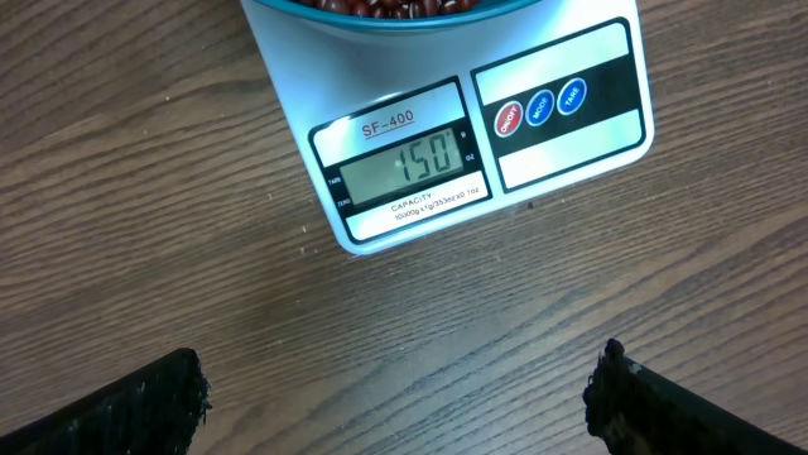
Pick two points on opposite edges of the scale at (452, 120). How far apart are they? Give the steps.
True size ≈ 16.0 cm
Edge pixels: (291, 127), (653, 127)
Size in the image = 653 - 291 = 362 px
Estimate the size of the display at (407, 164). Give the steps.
True size ≈ 5.2 cm
Edge pixels: (346, 185), (458, 147)
Size in the image = √((458 - 346)² + (185 - 147)²) = 118 px
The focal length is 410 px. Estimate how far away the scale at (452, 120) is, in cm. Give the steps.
Depth = focal length · true size / size in the image = 410 · 16.0 / 362 = 18.1 cm
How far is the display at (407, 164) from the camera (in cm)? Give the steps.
Depth = focal length · true size / size in the image = 410 · 5.2 / 118 = 18.1 cm
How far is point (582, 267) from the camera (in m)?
0.21
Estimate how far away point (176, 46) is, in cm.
18.7
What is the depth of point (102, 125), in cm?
19.3
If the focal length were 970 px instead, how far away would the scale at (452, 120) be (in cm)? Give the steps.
Depth = focal length · true size / size in the image = 970 · 16.0 / 362 = 42.9 cm
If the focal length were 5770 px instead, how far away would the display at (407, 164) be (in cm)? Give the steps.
Depth = focal length · true size / size in the image = 5770 · 5.2 / 118 = 254.3 cm
